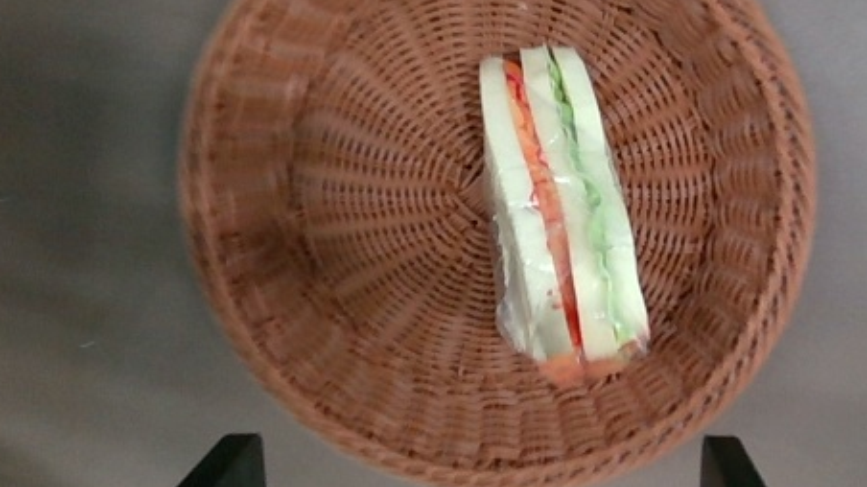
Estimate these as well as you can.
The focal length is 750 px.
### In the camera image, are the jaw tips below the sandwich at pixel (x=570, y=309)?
Yes.

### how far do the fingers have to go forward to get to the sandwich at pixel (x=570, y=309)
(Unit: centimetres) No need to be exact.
13 centimetres in the pointing direction.

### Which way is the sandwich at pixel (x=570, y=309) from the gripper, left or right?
That's right.

